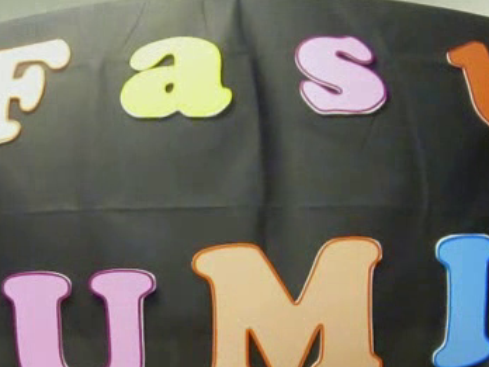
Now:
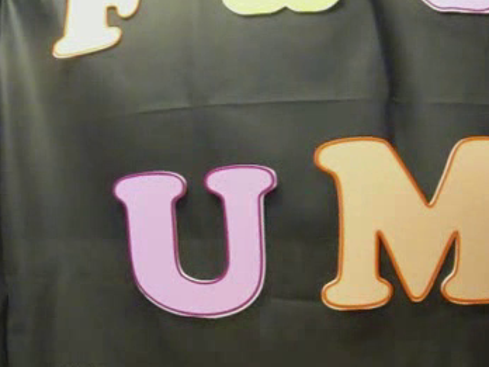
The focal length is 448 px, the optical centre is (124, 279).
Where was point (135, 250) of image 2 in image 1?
[22, 346]
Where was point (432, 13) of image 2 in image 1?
[314, 116]
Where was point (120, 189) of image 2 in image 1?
[8, 286]
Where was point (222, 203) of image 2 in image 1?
[105, 304]
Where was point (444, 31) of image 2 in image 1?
[324, 134]
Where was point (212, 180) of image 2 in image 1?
[96, 282]
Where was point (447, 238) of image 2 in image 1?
[312, 331]
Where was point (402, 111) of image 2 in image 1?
[275, 216]
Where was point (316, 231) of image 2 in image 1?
[192, 330]
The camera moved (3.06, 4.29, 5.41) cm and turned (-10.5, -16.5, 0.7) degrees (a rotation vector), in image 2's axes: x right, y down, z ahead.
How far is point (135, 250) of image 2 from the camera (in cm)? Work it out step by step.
Same point in image 1: (22, 346)
Lens distortion: too large to triangulate
Depth by eye ≈ 85.3 cm
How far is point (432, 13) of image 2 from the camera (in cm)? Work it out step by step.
Same point in image 1: (314, 116)
Lens distortion: too large to triangulate
Depth by eye ≈ 50.8 cm
